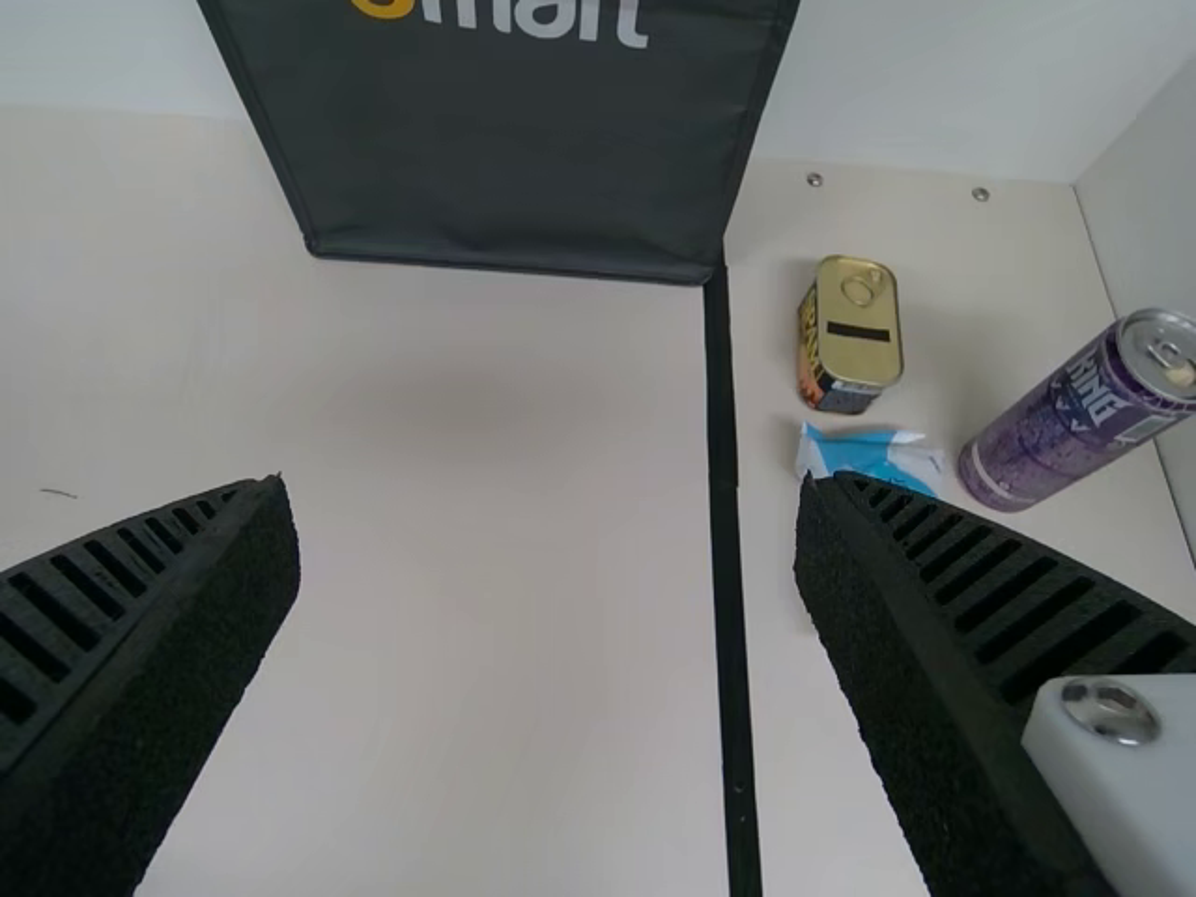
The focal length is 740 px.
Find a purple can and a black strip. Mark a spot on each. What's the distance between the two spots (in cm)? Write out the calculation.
Purple can: at (1075, 417), depth ≈ 38.4 cm
Black strip: at (727, 563), depth ≈ 45.1 cm
Difference across the image ≈ 19.3 cm
Depth difference = 45.1 - 38.4 = 6.7 cm
Straight-line distance = √(difference across the image² + depth difference²) = √(19.3² + 6.7²) = 20.4 cm
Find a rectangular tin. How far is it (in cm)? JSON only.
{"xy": [851, 337], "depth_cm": 47.2}
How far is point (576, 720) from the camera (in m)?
0.405
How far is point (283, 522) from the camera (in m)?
0.109
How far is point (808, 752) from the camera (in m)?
0.407
